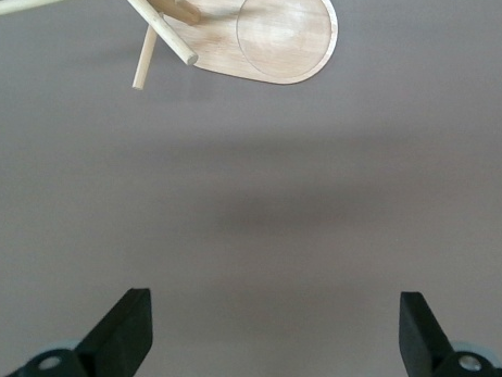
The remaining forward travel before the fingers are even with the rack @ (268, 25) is fifteen inches.
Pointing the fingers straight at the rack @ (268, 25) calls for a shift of one inch left and seven inches up.
